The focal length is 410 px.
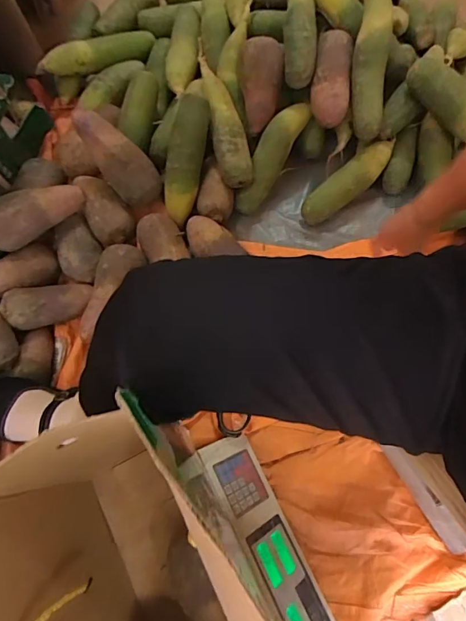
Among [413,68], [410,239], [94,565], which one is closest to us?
[94,565]

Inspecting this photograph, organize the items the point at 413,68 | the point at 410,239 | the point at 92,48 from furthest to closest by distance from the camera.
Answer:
the point at 92,48 → the point at 413,68 → the point at 410,239

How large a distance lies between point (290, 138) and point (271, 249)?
191 mm

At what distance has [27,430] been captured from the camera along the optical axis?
0.572 meters

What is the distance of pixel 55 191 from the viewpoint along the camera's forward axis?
687 mm

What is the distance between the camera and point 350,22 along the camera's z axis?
2.307 ft

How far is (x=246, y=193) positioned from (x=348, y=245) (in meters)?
0.204

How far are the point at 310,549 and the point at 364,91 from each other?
72.2 centimetres

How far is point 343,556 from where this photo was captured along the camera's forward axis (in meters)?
0.578

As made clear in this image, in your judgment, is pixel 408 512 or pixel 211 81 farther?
pixel 211 81

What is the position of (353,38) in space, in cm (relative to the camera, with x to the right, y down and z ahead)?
(20.1, -45.0, 70.0)

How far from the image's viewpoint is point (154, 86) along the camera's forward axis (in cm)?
75.0

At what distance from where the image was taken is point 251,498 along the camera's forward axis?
1.899ft

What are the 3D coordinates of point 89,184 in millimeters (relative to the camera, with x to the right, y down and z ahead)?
(-244, -214, 744)

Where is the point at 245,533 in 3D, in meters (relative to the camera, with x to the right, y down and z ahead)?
(0.017, 0.301, 0.540)

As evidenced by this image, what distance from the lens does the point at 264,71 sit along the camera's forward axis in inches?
27.32

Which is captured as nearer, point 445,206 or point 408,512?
point 445,206

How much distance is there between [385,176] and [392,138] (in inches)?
2.68

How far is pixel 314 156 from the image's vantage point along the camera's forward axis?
78.0cm

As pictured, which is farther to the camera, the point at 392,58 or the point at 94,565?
the point at 392,58

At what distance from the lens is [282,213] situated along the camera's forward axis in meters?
0.775

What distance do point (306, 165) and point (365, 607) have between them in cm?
73.0

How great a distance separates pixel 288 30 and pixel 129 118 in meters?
0.299
